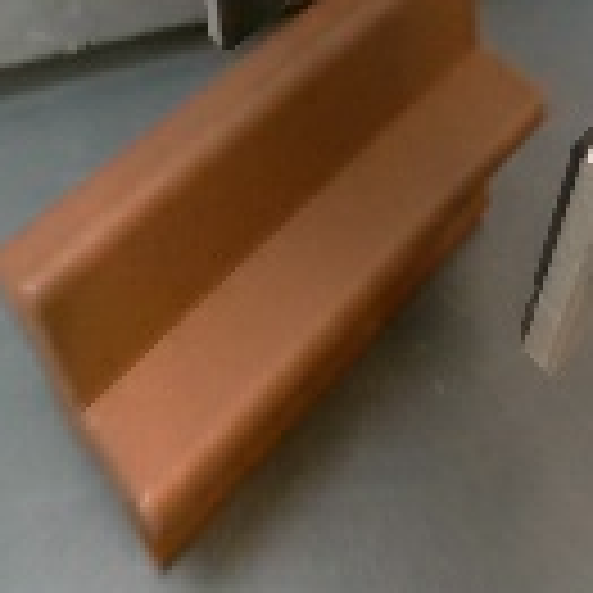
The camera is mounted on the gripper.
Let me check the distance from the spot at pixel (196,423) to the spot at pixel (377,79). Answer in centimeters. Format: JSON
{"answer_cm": 6.1}
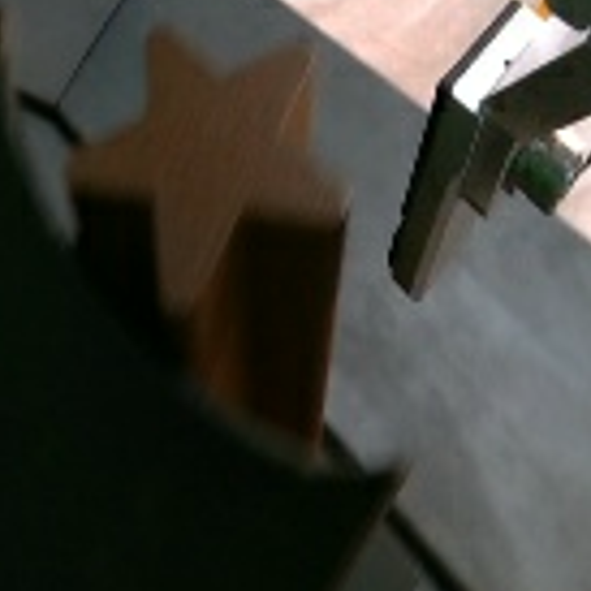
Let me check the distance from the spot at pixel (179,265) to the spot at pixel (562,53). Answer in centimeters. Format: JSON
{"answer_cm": 6.5}
